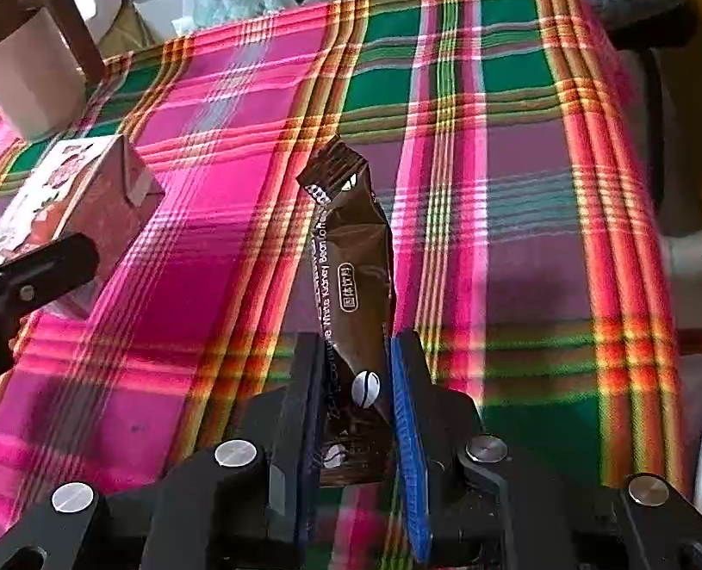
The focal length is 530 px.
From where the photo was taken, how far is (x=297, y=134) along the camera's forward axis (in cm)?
26.7

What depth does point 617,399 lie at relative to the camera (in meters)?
0.14

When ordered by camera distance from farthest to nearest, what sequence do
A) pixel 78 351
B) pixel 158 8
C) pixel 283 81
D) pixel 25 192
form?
pixel 158 8 > pixel 283 81 > pixel 78 351 > pixel 25 192

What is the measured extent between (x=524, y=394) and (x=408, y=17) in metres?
0.26

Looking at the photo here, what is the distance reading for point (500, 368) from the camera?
163 millimetres

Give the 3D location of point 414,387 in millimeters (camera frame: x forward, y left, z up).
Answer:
(97, -12, -19)

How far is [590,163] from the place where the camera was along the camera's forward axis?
7.82 inches

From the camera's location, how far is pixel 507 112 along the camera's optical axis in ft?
0.77

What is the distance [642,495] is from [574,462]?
0.262ft

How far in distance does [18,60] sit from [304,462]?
1.267 feet

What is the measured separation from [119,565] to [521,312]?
14.4 cm

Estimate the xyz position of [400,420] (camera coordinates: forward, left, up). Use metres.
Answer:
(0.092, -0.009, -0.024)

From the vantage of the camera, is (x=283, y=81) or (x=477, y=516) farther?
(x=283, y=81)

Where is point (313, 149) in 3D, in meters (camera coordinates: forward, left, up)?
(0.256, 0.018, 0.067)

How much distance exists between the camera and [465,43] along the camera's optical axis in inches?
10.97

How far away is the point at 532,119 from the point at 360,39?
0.14 meters

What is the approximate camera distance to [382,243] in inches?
5.09

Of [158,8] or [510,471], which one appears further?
[158,8]

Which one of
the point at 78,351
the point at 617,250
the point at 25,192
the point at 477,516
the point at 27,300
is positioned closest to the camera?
the point at 477,516

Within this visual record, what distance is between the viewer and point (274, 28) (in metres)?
0.35

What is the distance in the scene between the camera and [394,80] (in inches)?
10.79

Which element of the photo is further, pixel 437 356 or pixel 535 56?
pixel 535 56

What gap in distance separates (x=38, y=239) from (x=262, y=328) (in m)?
0.09
